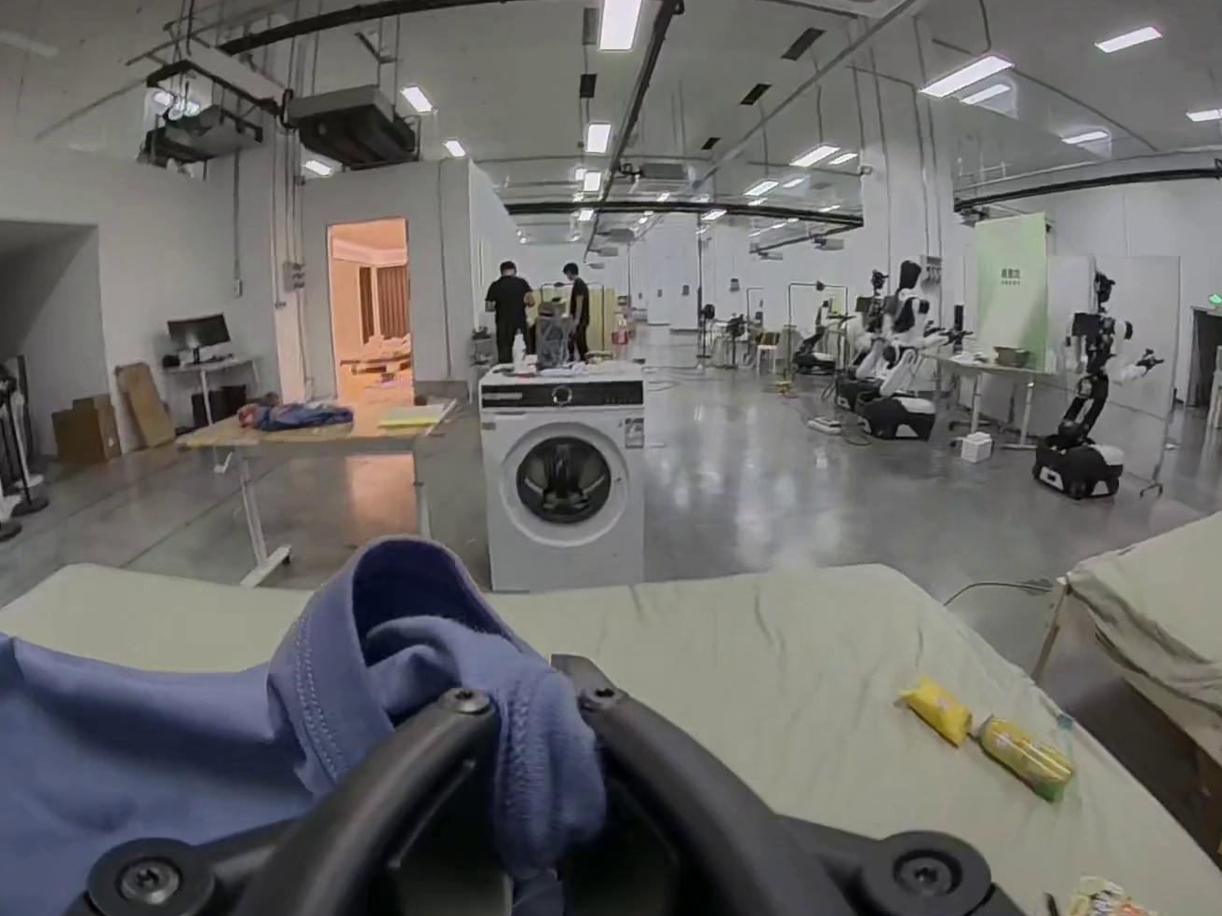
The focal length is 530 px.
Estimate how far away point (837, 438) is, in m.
4.238
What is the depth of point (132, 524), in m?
2.684
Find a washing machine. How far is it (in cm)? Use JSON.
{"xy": [559, 432], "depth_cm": 188.3}
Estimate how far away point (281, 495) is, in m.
3.347
